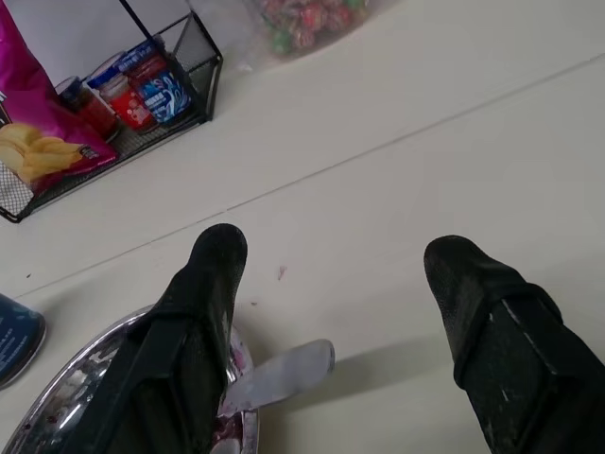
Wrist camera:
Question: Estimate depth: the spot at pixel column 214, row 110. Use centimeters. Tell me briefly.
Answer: It's 42.0 cm away.

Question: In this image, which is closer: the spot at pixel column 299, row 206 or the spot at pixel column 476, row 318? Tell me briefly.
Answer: The nearer one is the spot at pixel column 476, row 318.

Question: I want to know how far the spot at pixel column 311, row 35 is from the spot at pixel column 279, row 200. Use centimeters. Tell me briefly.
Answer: Close to 22.7 cm.

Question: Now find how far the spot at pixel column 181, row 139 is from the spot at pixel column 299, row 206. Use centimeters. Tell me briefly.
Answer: About 22.7 cm apart.

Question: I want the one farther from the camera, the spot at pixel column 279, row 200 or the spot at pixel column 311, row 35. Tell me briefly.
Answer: That's the spot at pixel column 311, row 35.

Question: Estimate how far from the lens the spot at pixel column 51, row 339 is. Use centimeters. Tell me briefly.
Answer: About 26.8 cm from the camera.

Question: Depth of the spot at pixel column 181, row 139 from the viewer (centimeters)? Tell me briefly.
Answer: The camera is 40.7 cm from the spot at pixel column 181, row 139.

